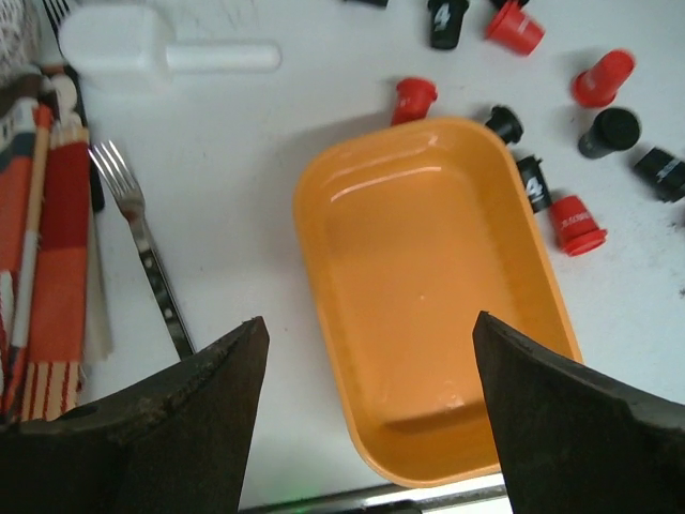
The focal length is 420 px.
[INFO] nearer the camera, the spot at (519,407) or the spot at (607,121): the spot at (519,407)
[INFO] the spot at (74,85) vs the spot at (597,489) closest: the spot at (597,489)
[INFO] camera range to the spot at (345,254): 355 mm
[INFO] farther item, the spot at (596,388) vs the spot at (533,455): the spot at (533,455)
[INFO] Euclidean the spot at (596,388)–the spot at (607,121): 326 mm
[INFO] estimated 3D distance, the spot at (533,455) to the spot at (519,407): 11 mm
